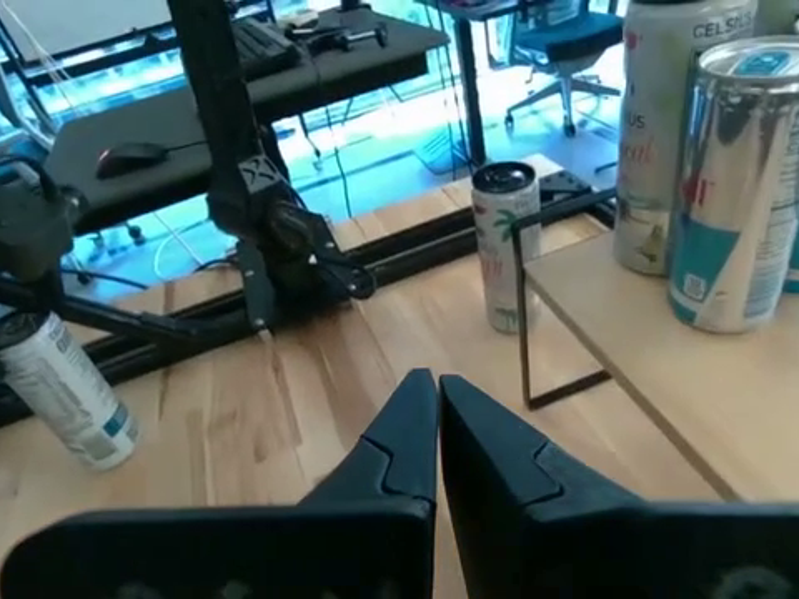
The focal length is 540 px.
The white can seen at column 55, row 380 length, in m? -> 0.160 meters.
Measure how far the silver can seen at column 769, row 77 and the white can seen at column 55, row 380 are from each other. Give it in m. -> 0.495 meters.
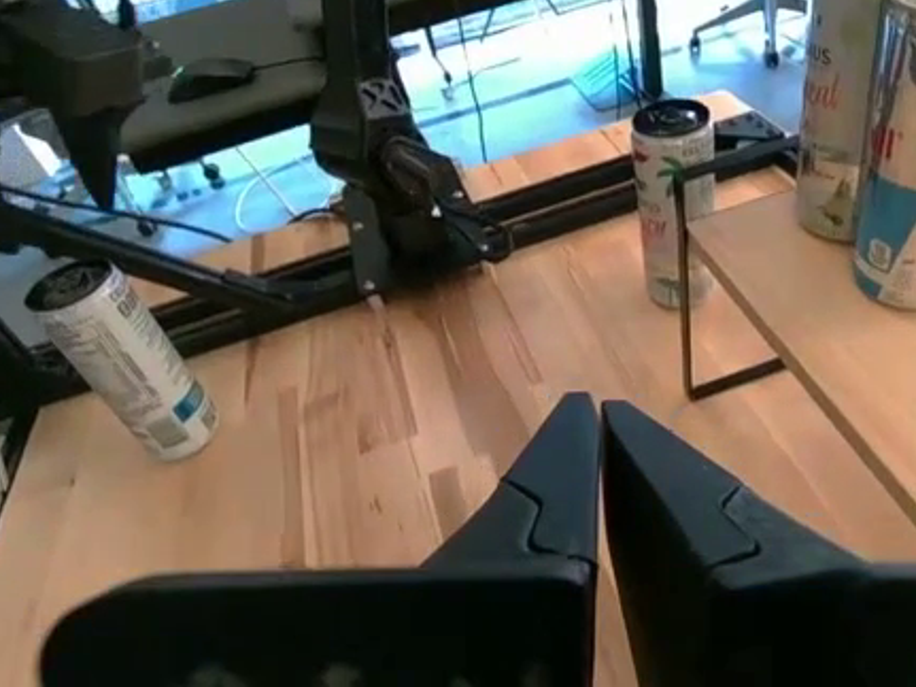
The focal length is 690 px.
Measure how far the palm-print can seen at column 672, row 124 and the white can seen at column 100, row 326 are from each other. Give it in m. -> 0.399 meters.
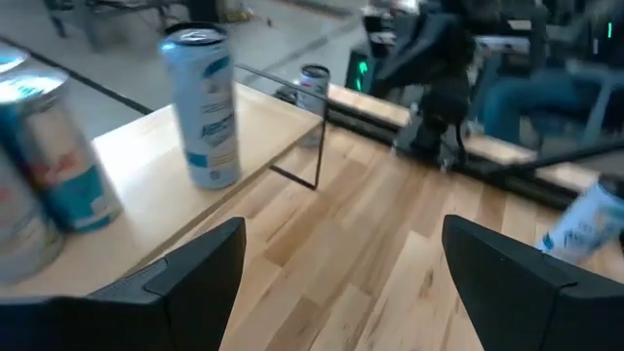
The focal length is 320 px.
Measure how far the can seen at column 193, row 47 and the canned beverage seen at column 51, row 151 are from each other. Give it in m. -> 0.130 meters.
